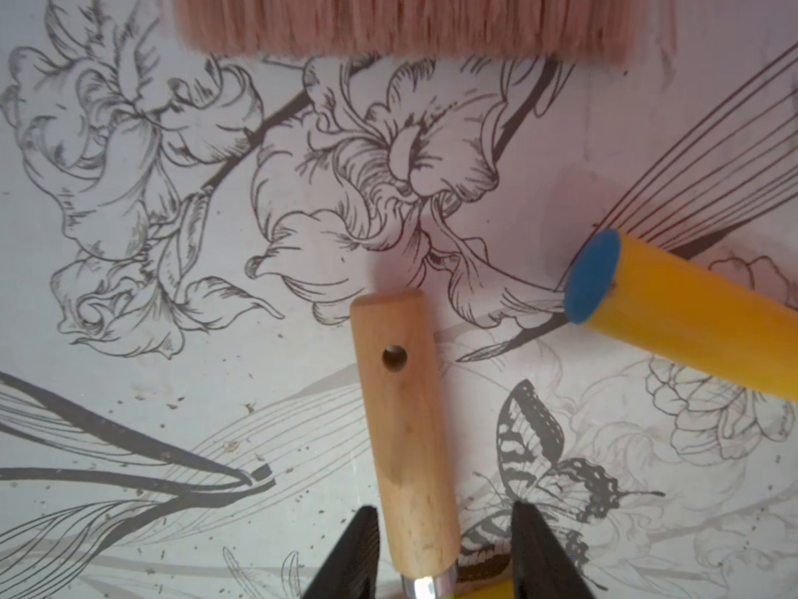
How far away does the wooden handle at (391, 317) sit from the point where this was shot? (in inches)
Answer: 3.9 in
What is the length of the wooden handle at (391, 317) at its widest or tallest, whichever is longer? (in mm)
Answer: 79 mm
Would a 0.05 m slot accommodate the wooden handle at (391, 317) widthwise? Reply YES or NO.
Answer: YES
